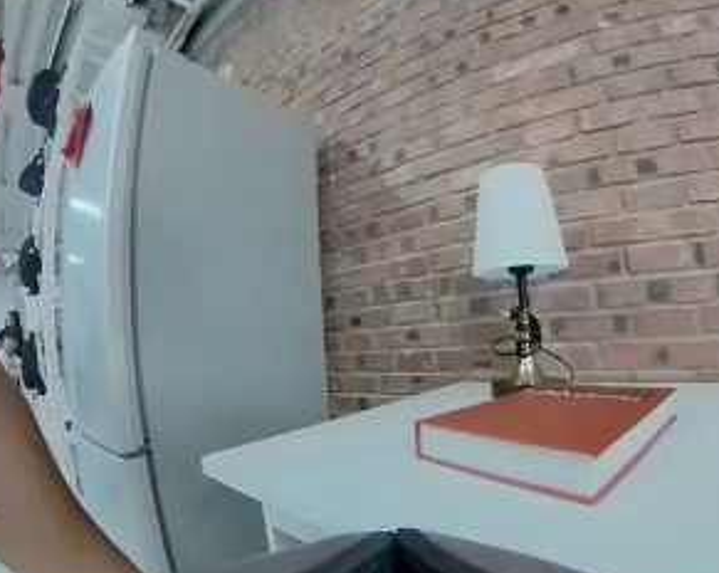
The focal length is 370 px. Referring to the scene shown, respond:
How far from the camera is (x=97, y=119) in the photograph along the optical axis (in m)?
0.739

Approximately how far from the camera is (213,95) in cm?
83.4

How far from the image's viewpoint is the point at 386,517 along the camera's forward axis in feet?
0.727

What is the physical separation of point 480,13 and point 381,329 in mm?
861

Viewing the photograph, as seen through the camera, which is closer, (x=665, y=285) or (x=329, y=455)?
(x=329, y=455)

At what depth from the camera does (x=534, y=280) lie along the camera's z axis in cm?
72.2

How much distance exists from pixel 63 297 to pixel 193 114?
58.1 centimetres

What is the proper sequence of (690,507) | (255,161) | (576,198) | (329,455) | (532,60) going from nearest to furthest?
(690,507), (329,455), (576,198), (532,60), (255,161)

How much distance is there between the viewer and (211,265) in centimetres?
78.7

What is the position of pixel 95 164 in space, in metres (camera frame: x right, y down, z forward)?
(-0.547, -0.268, 0.710)

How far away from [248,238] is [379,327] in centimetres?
39.5

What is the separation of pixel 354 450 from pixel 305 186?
0.824m

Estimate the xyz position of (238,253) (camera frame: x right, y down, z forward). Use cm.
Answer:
(-27.3, -7.9, 84.7)

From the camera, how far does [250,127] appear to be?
36.00 inches

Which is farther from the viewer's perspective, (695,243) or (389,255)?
(389,255)

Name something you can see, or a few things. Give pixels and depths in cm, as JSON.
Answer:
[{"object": "lamp", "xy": [517, 267], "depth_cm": 56.1}]

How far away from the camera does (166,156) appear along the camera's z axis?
730mm

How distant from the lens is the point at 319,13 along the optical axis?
127.5 cm
